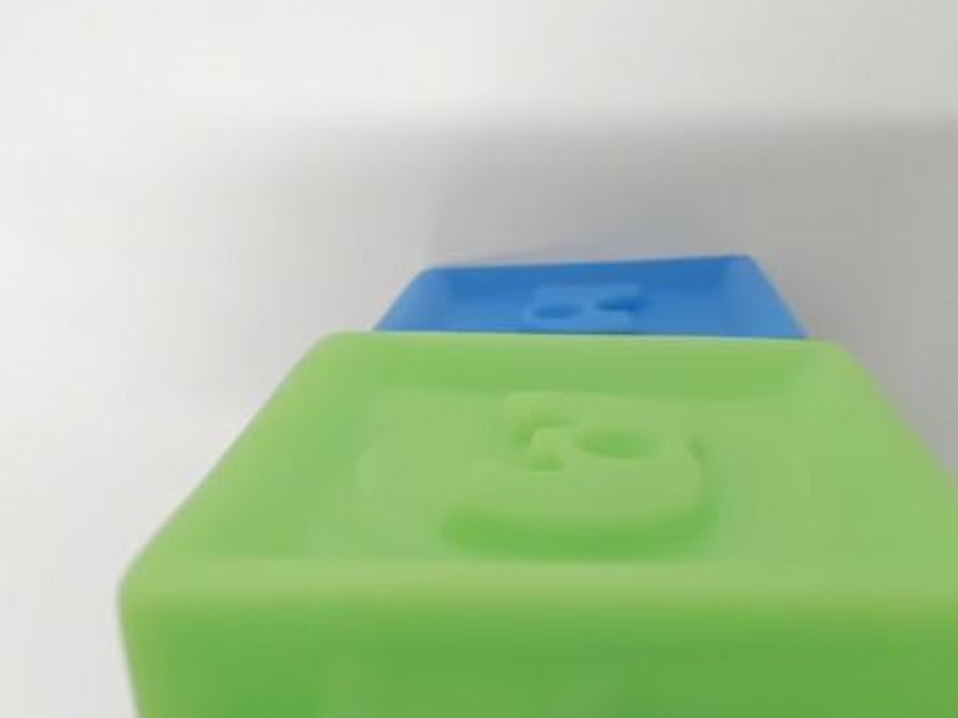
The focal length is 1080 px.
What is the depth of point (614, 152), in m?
0.169
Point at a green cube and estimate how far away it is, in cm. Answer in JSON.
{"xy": [518, 614], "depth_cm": 7.3}
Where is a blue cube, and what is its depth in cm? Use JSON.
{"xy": [673, 295], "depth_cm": 16.0}
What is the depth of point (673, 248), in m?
0.173
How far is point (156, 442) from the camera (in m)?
0.183
